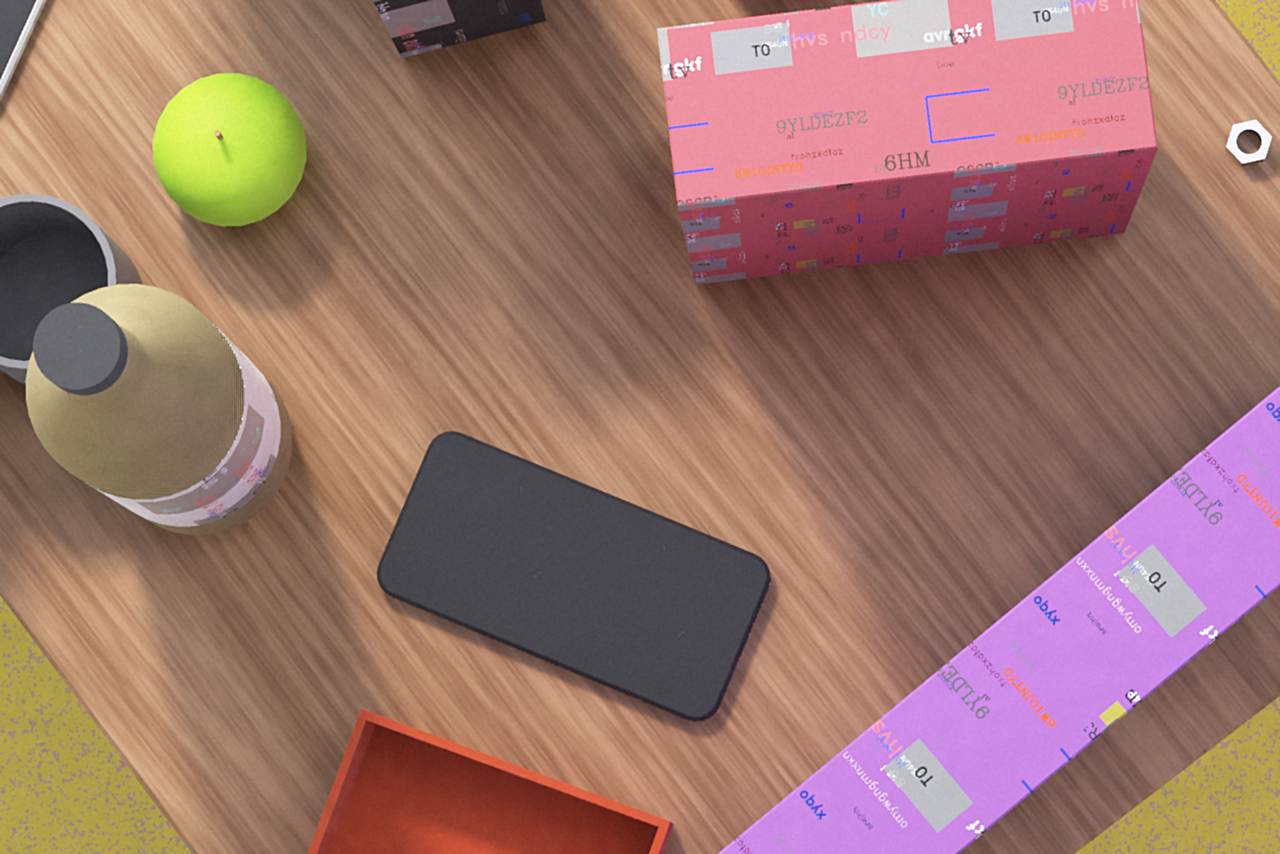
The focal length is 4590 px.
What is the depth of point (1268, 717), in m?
2.666
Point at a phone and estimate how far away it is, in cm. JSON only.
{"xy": [574, 576], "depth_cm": 184.2}
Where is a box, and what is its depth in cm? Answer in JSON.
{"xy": [904, 131], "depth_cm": 166.2}
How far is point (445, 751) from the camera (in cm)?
184.2
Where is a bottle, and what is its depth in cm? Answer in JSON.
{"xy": [157, 409], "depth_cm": 163.8}
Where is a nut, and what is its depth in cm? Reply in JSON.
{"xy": [1254, 130], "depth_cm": 185.1}
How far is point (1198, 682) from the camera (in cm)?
183.5
